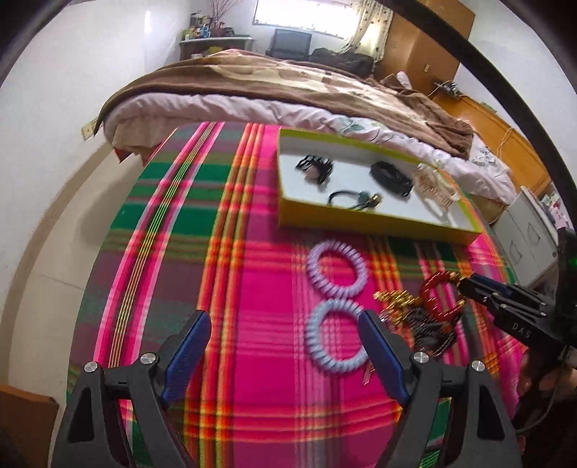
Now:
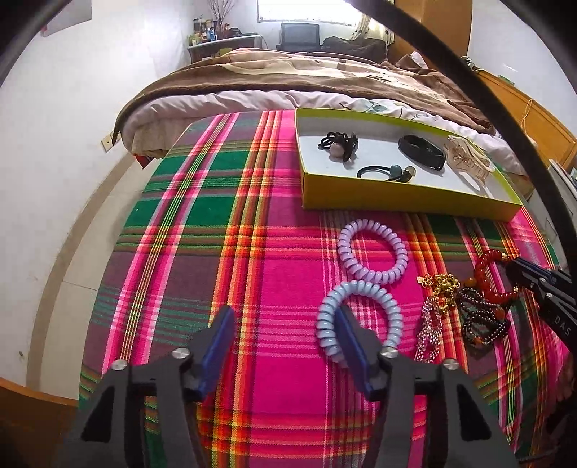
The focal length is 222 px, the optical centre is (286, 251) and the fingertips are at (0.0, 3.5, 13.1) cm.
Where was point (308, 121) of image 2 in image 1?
[289, 141]
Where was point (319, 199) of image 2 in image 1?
[293, 220]
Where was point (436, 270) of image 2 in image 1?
[393, 287]
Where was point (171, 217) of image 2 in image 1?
[157, 224]
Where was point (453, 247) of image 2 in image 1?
[410, 268]
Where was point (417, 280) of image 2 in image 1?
[374, 295]
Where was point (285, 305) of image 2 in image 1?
[260, 311]
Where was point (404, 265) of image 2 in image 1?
[363, 282]
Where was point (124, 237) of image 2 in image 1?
[110, 239]
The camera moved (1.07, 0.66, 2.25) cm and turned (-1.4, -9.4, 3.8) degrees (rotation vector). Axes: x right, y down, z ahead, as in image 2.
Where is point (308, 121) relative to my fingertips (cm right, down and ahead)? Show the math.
Match in image 1: (289, 141)
Lens distortion: too large to triangulate
Depth ≈ 24.2 cm
Right of the camera ≈ 2.8 cm
Down from the camera ≈ -16.3 cm
From the fingertips = (right, down, depth) − fingertips = (2.8, -16.3, 24.2) − (0.0, 3.5, 13.1) = (2.8, -19.8, 11.1) cm
If I closed now, would that point be between the fingertips? no
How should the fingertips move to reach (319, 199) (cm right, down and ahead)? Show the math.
Match in image 1: (293, 220)
Lens distortion: too large to triangulate
Depth ≈ 16.5 cm
Right of the camera ≈ 2.6 cm
Down from the camera ≈ -4.0 cm
From the fingertips = (right, down, depth) − fingertips = (2.6, -4.0, 16.5) − (0.0, 3.5, 13.1) = (2.6, -7.5, 3.4) cm
If I closed now, would that point be between the fingertips? no
